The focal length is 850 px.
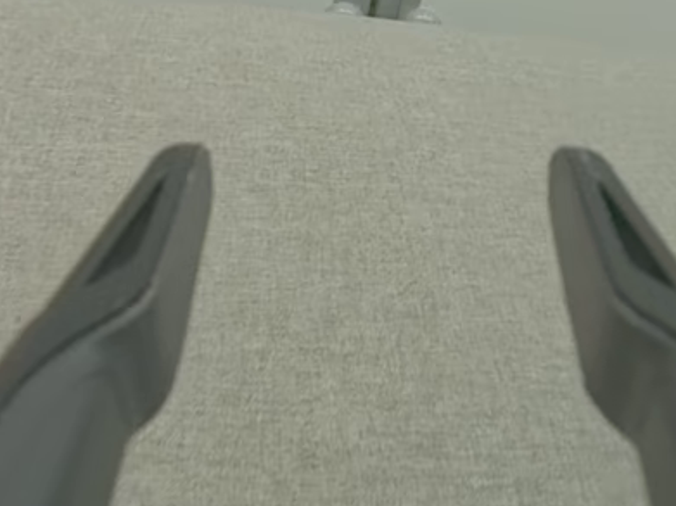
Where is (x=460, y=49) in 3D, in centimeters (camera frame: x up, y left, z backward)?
(9.5, -5.8, -38.3)

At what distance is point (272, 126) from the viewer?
1.004 ft

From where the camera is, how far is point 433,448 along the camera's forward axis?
0.215m

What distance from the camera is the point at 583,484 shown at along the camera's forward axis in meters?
0.215

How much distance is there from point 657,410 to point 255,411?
0.485 feet

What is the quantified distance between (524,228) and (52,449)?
0.759 ft

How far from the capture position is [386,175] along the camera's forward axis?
293mm

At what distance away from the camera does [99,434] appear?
7.4 cm

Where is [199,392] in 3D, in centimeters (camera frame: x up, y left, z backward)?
(-3.4, 3.4, -21.7)

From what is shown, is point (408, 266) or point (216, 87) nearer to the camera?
point (408, 266)

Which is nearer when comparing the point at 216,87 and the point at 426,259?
the point at 426,259

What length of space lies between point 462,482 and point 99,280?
0.483ft

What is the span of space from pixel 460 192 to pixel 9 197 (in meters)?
0.147

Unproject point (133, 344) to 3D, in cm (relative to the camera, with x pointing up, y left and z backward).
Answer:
(-0.8, 1.9, -7.9)

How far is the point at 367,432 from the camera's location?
0.216m

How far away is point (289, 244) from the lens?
0.852ft

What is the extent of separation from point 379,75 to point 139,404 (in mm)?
285

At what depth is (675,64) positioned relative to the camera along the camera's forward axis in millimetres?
410

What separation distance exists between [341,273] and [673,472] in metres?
0.182

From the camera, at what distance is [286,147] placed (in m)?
0.297
